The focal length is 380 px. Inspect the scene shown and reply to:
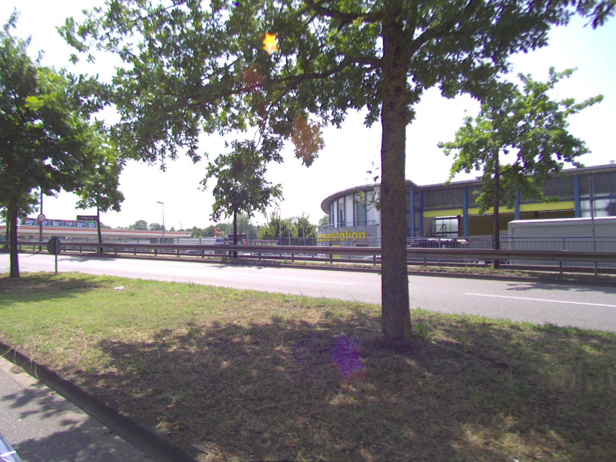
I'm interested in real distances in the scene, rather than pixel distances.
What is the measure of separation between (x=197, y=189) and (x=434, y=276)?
12.4 meters

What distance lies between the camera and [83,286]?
1057cm

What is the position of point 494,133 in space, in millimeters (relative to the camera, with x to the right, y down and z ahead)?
(6049, -3105, 12973)

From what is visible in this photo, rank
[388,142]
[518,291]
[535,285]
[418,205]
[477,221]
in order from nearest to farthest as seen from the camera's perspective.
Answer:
[388,142]
[518,291]
[535,285]
[418,205]
[477,221]

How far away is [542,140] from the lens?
38.8ft

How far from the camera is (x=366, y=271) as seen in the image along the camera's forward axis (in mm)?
14552

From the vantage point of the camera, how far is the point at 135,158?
15.8 feet

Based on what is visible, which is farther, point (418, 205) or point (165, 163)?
point (418, 205)

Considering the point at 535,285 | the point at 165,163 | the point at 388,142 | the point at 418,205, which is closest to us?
the point at 388,142

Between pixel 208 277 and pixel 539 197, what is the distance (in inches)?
458

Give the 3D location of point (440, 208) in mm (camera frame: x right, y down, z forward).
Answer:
(9533, -1556, 28672)

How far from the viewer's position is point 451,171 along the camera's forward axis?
15.5 m

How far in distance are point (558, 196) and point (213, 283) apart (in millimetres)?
11549

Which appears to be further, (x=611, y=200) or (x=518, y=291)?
(x=611, y=200)

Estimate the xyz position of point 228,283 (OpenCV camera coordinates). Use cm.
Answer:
(-243, 156, 1146)

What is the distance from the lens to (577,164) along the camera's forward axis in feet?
40.5

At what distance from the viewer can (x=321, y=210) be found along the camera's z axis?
37826mm

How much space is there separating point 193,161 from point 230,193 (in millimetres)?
14631

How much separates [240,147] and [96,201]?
75.8ft

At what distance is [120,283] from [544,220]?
1530 centimetres

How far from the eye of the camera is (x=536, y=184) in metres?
12.7

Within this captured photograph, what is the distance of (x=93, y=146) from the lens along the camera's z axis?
464 inches
